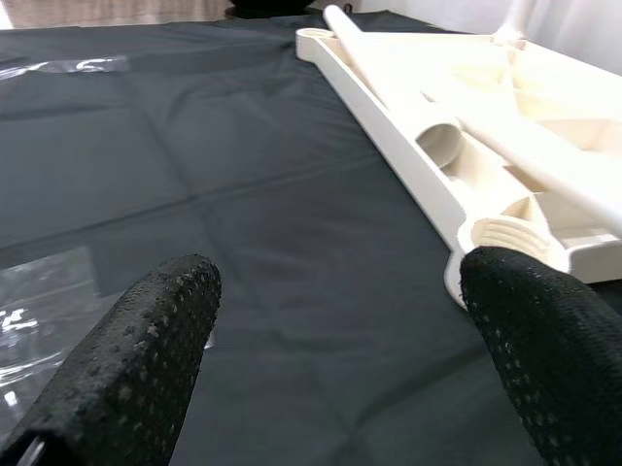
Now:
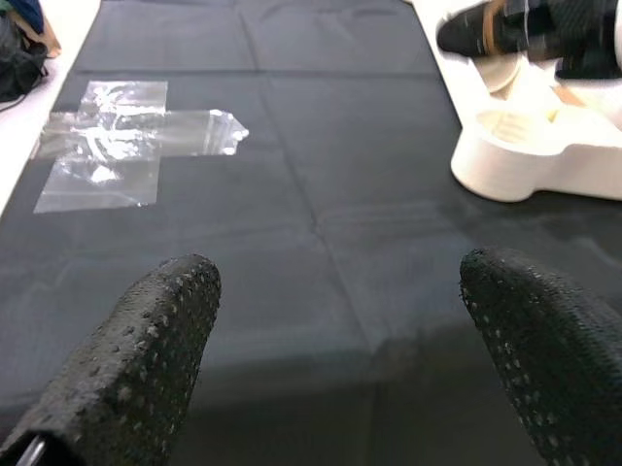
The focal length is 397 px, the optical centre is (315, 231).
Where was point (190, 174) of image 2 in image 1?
hidden
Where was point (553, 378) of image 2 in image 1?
on the gripper
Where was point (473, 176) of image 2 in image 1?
hidden
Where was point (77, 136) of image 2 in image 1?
out of view
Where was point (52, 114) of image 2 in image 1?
out of view
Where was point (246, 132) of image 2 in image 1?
hidden
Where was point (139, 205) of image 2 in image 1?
out of view
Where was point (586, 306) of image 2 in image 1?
on the gripper
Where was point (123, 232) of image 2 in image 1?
out of view
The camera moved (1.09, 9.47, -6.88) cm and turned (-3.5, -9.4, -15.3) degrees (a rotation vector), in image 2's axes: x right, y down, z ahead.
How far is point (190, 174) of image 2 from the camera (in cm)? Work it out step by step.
Match in image 1: hidden, so can't triangulate
Depth ≈ 26.7 cm
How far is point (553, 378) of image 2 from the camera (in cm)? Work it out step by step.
Match in image 1: it moves with the camera, so can't triangulate
Depth ≈ 6.6 cm
